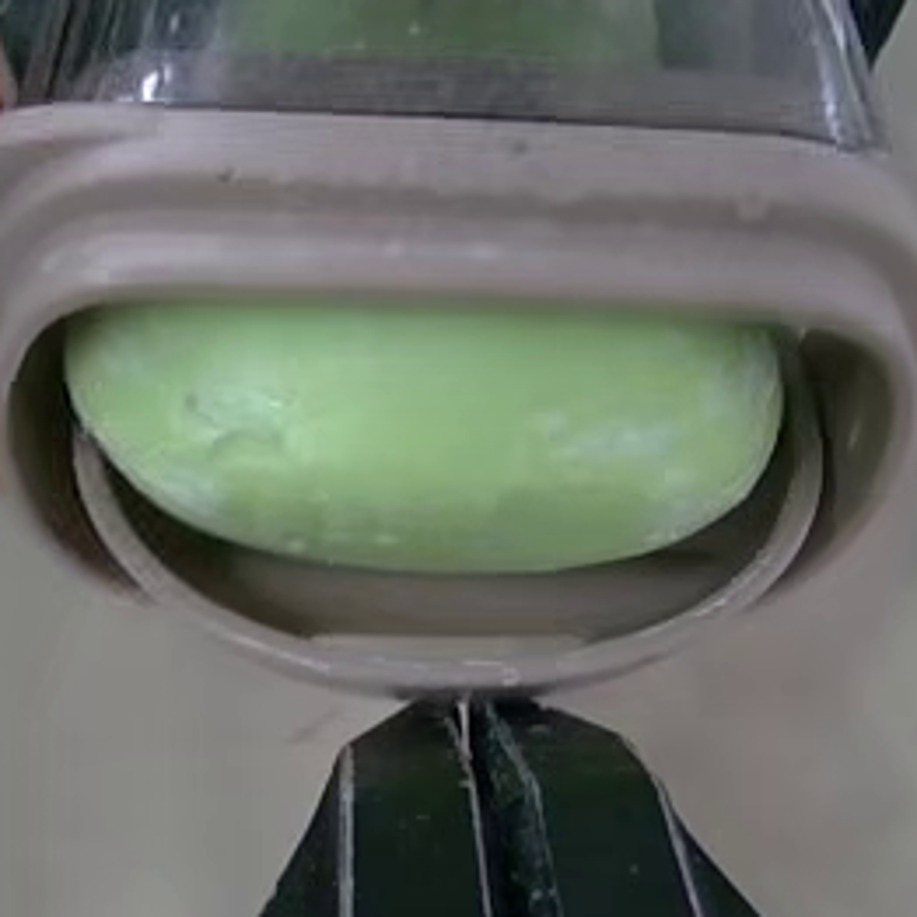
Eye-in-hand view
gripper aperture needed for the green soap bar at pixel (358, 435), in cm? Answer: 1.5
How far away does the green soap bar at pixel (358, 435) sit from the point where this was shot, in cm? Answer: 7.5
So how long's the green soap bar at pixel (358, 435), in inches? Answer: 1.6
